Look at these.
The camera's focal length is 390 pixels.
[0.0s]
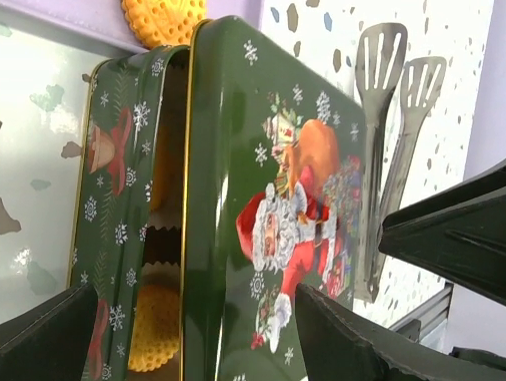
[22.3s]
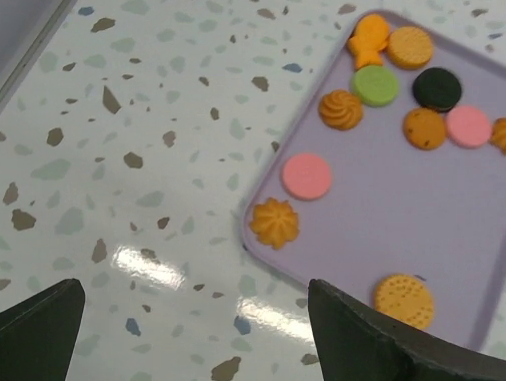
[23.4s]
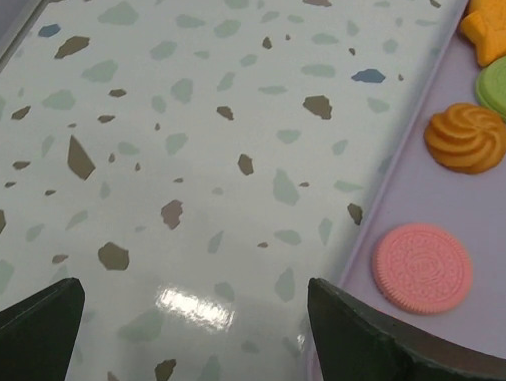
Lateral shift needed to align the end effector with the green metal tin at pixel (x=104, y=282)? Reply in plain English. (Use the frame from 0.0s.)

Measured left/right from the fingertips, the green metal tin at pixel (x=104, y=282) sits 3.9 centimetres left.

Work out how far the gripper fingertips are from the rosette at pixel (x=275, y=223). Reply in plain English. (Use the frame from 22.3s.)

The separation between the fingertips and the rosette at pixel (x=275, y=223) measures 18.9 centimetres.

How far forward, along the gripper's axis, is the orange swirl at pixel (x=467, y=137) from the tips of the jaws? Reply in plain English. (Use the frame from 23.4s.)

Along where the gripper points, the separation between its tips and the orange swirl at pixel (x=467, y=137) is 8.3 centimetres.

